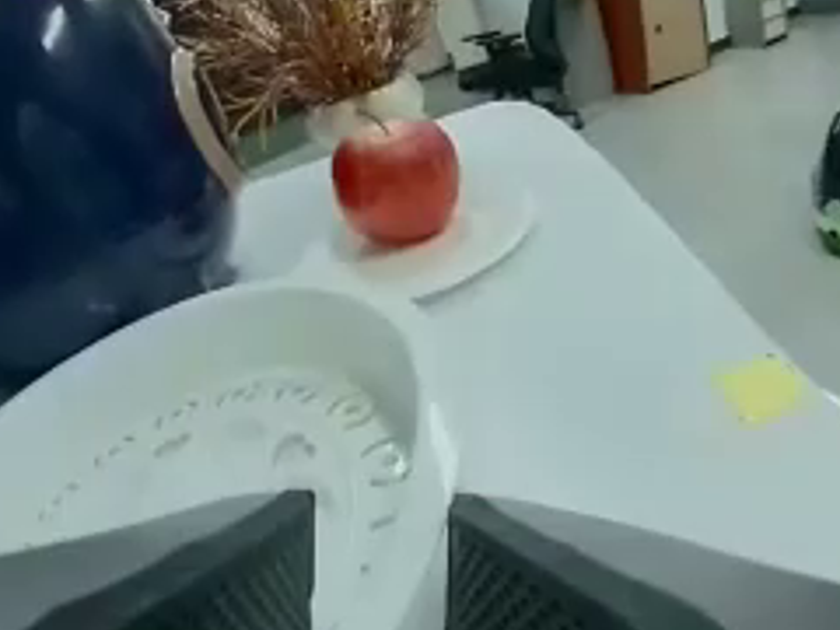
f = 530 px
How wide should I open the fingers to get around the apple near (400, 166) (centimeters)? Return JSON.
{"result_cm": 7.1}
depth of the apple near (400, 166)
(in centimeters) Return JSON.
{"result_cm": 29.2}
